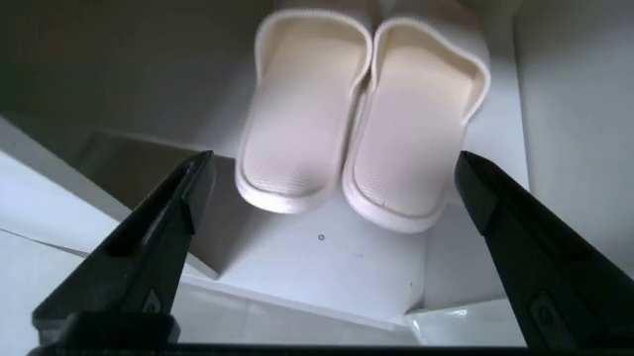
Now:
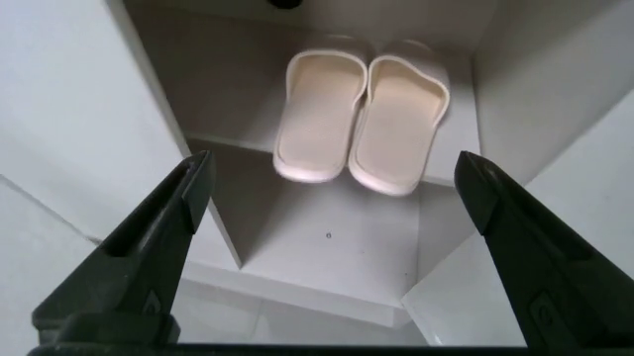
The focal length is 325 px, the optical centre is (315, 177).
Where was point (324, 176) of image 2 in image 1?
[307, 205]
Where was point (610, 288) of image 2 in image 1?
on the gripper
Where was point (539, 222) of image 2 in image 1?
on the gripper
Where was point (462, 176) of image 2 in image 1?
on the gripper
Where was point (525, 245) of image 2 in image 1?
on the gripper
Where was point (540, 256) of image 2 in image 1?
on the gripper
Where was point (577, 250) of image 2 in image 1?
on the gripper
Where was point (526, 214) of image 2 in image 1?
on the gripper
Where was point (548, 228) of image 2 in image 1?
on the gripper
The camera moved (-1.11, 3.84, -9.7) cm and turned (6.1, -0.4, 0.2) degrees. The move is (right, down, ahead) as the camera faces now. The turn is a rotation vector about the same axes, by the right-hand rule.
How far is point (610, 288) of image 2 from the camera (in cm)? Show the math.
Match in image 1: it moves with the camera, so can't triangulate
Estimated depth ≈ 6.8 cm
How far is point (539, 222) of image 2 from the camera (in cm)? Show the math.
Match in image 1: it moves with the camera, so can't triangulate
Estimated depth ≈ 8.6 cm
